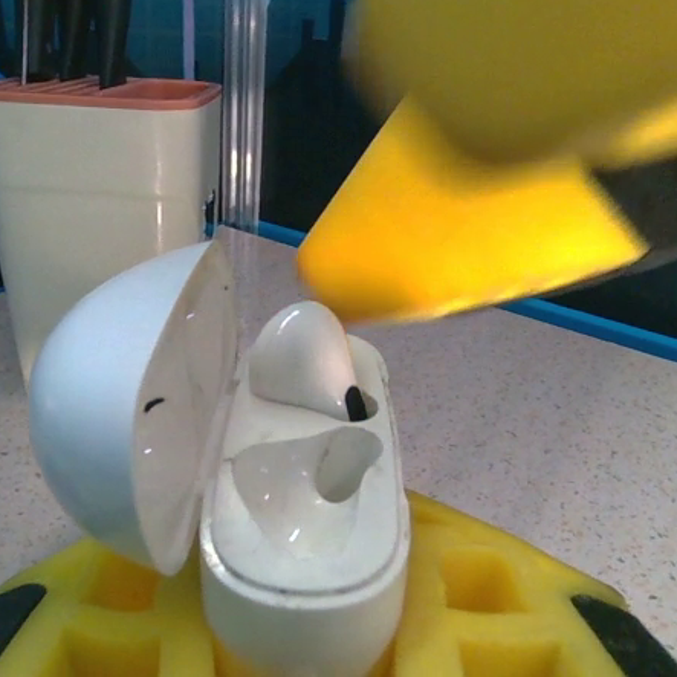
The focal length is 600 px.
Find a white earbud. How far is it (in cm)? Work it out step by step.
Pixel: (300, 355)
Opposite edges: (302, 406), (329, 311)
Size in pixels = sqrt((329 - 302)**2 + (406 - 311)**2) = 99 px
Physical size ~ 1.3 cm
Distance = focal length * physical size / size in pixels = 600 * 1.3 / 99 = 7.9 cm
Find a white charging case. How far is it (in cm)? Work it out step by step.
Pixel: (161, 451)
Opposite edges: (73, 308), (404, 586)
Size in pixels = sqrt((404 - 73)**2 + (586 - 308)**2) = 432 px
Physical size ~ 4.1 cm
Distance = focal length * physical size / size in pixels = 600 * 4.1 / 432 = 5.7 cm
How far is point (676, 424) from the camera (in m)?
0.43
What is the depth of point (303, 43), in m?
0.72
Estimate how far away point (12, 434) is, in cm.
37.1
